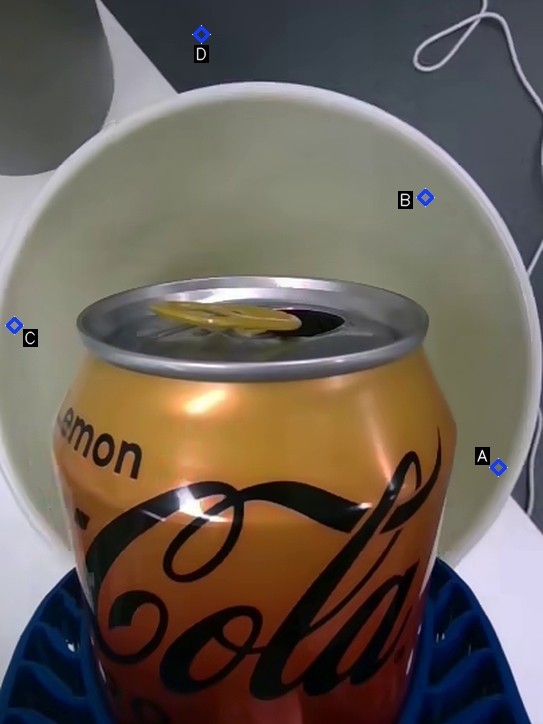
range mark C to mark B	17.4 cm
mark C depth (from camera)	20.7 cm
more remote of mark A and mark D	mark D
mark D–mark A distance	124.1 cm
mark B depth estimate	21.9 cm
